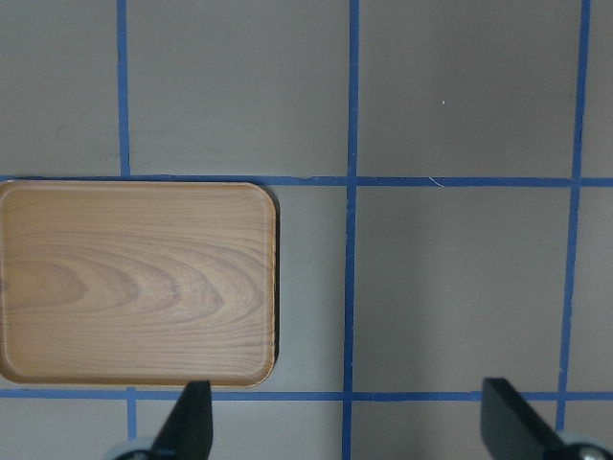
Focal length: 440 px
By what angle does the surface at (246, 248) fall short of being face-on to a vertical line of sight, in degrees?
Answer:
1 deg
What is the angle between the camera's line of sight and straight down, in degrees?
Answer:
5 deg
